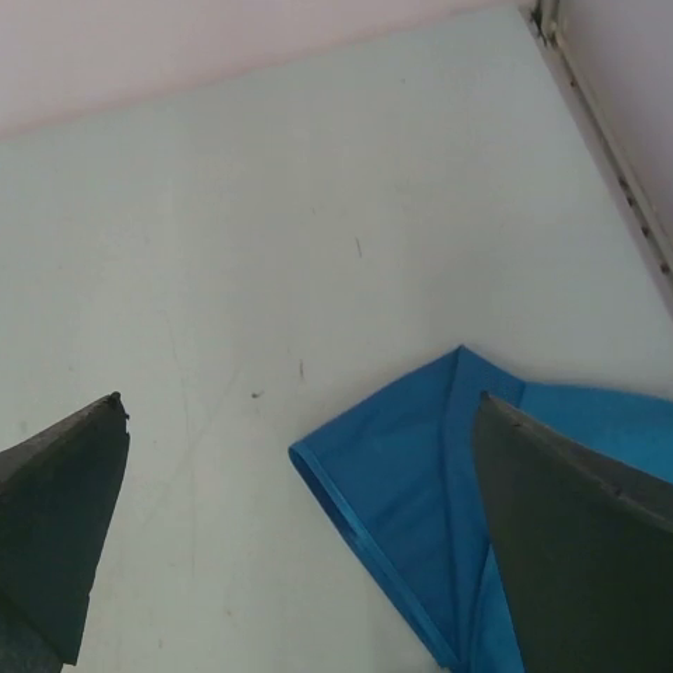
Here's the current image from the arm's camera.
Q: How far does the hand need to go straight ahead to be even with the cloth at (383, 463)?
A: 14.9 centimetres.
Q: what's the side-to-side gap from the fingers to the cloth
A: Right: 6.7 centimetres.
